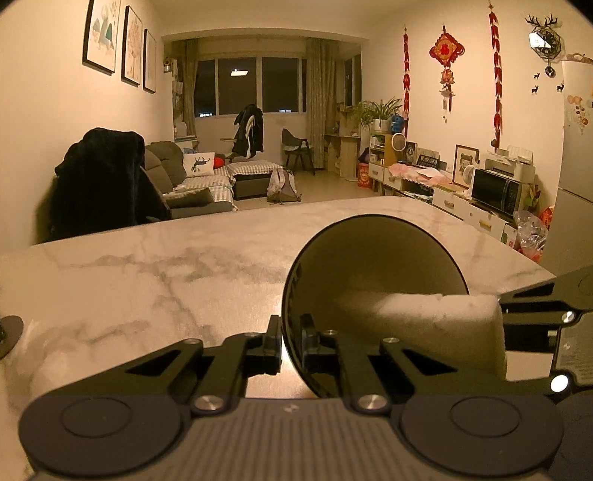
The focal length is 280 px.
depth reading for the surface at (464, 79) (m):
2.061
the dark bowl camera depth (m):
0.169
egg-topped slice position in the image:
Egg-topped slice not found.
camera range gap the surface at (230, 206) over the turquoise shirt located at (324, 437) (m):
No turquoise shirt visible.
